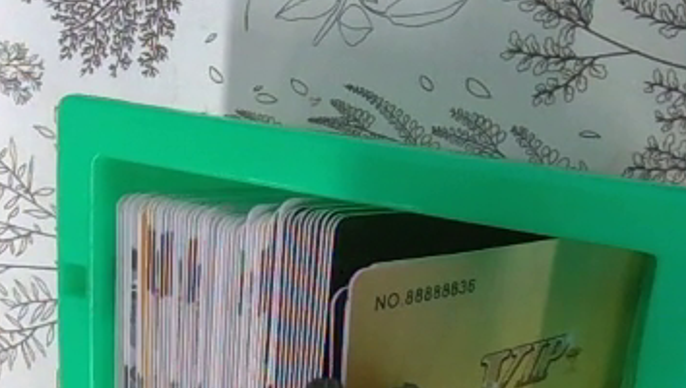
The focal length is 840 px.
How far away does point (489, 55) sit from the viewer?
20.9cm

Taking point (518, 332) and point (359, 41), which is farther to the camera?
point (359, 41)

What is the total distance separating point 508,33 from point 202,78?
85 millimetres

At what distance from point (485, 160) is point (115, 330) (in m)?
0.08

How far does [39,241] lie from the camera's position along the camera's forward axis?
26.5cm

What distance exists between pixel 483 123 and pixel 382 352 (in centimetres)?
8.7

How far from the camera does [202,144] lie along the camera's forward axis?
0.15 m

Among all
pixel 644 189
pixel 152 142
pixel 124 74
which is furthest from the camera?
pixel 124 74

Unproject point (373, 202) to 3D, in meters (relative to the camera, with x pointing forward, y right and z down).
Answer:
(0.140, 0.005, 0.002)

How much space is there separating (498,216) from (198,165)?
2.12 inches

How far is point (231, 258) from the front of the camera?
148 mm

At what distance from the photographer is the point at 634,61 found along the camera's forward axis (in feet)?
0.65

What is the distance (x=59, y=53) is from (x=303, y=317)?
146 millimetres

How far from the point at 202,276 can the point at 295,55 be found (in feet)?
0.30

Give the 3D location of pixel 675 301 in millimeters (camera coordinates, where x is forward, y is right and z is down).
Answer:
(123, 50, 16)

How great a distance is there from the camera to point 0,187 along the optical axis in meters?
0.27

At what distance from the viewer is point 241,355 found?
0.15 metres

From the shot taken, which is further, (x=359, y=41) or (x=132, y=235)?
(x=359, y=41)

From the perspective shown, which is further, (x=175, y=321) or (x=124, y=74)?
(x=124, y=74)

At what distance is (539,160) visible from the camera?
207 millimetres

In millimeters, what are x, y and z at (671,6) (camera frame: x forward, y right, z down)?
(192, 74, -42)

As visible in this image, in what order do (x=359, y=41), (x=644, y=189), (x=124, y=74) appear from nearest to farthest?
(x=644, y=189) → (x=359, y=41) → (x=124, y=74)

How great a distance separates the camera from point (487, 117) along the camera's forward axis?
211 mm
